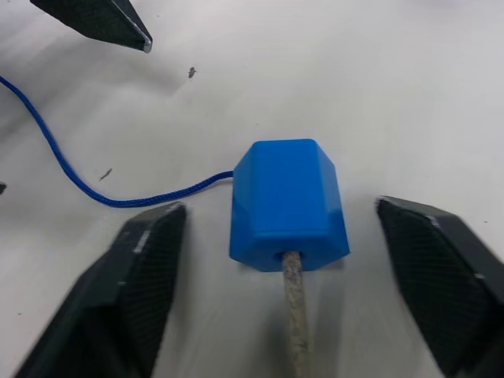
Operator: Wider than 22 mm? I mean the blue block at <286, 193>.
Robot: Yes
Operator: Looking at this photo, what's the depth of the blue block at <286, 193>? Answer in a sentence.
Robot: The blue block at <286, 193> has a depth from the camera of 85 mm.
